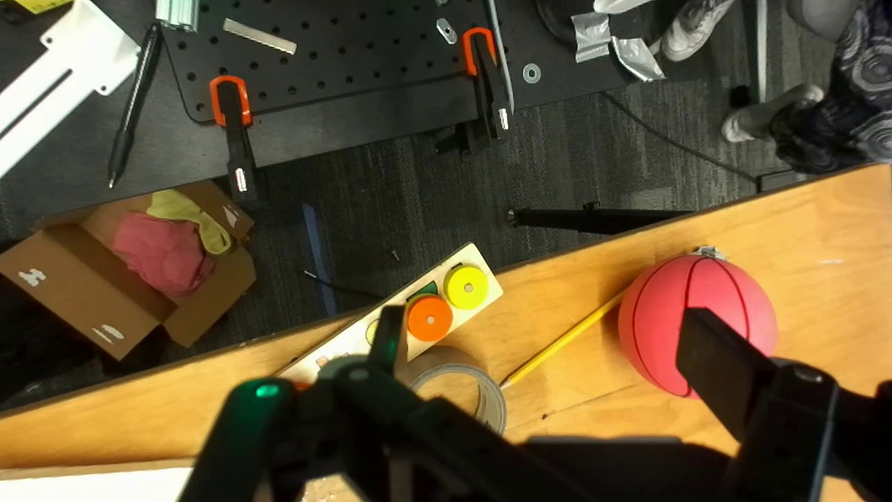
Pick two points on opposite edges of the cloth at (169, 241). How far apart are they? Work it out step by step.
Real size ≈ 15.4 cm
Edge pixels: (142, 277), (186, 221)
Size in the image = sqrt((186 - 142)^2 + (277 - 221)^2) = 71 px
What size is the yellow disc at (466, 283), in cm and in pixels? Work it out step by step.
Real size ≈ 3.6 cm
Edge pixels: (466, 265), (466, 309)
Size in the image = 309 - 265 = 44 px
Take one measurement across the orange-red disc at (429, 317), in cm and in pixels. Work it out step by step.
Real size ≈ 3.7 cm
Edge pixels: (429, 294), (429, 341)
Size in the image = 341 - 294 = 47 px
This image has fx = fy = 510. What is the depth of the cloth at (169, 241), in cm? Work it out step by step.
Depth = focal length * real size / size in the image = 510 * 15.4 / 71 = 110.6 cm
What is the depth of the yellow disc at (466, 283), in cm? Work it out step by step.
Depth = focal length * real size / size in the image = 510 * 3.6 / 44 = 41.7 cm
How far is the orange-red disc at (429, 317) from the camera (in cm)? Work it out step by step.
Depth = focal length * real size / size in the image = 510 * 3.7 / 47 = 40.1 cm
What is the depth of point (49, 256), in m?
0.940
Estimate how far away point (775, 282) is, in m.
0.527
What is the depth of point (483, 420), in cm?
44.1
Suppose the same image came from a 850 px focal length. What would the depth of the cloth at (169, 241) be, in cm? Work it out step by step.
Depth = focal length * real size / size in the image = 850 * 15.4 / 71 = 184.4 cm
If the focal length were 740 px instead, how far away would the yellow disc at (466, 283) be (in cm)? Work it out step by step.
Depth = focal length * real size / size in the image = 740 * 3.6 / 44 = 60.5 cm
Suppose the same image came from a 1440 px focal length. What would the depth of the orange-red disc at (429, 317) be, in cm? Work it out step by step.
Depth = focal length * real size / size in the image = 1440 * 3.7 / 47 = 113.4 cm
